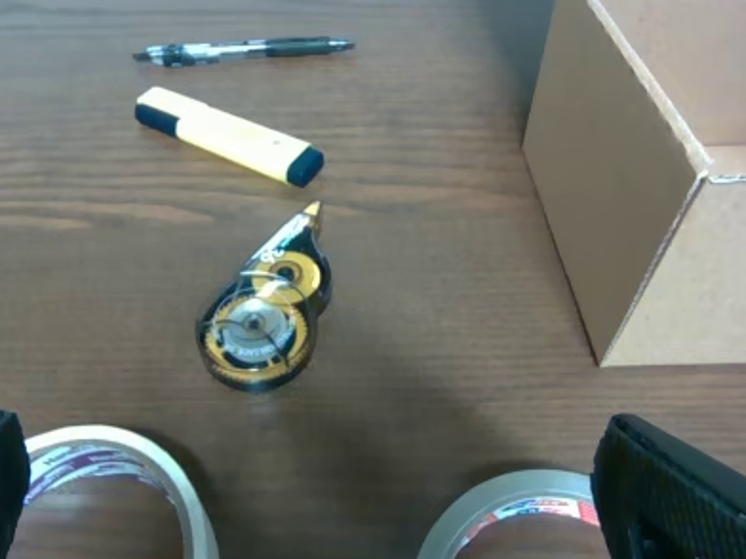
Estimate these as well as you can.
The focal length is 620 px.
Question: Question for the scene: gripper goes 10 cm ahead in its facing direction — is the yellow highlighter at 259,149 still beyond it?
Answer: yes

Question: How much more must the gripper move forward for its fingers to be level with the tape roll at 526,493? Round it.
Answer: Still 3 in.

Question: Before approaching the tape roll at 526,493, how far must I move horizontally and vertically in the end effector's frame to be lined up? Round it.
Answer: It's 3 in to the right and 4 in down.

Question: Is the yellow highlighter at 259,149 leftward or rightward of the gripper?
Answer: I'd say left.

